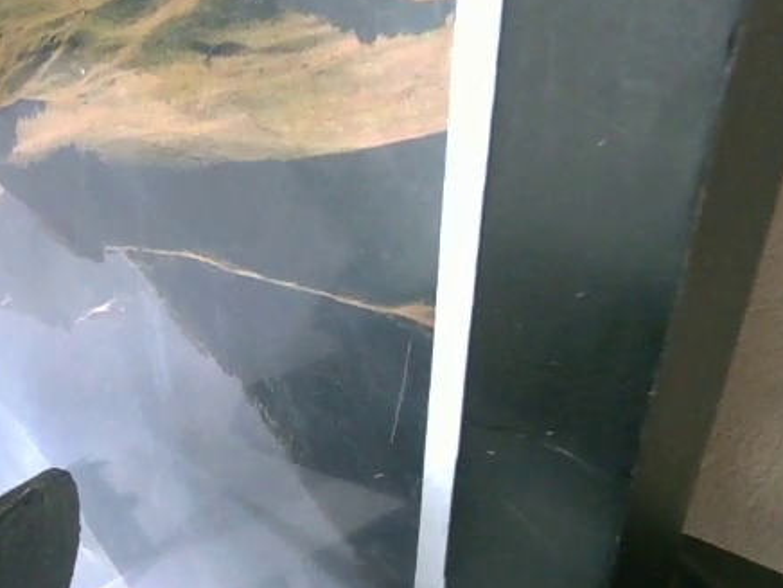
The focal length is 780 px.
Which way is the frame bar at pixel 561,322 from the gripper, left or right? right
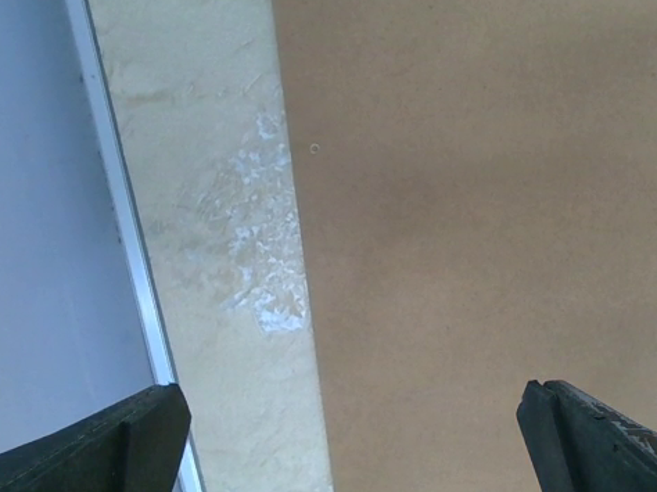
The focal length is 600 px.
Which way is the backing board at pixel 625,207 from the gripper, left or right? right
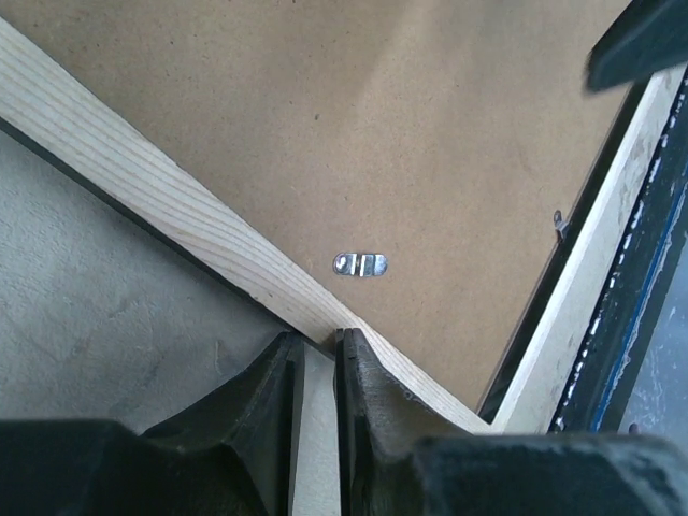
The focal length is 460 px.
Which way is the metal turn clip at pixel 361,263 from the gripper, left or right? right
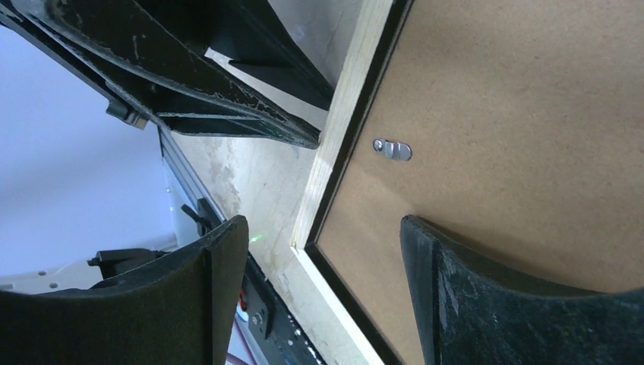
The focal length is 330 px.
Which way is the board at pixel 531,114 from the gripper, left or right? right
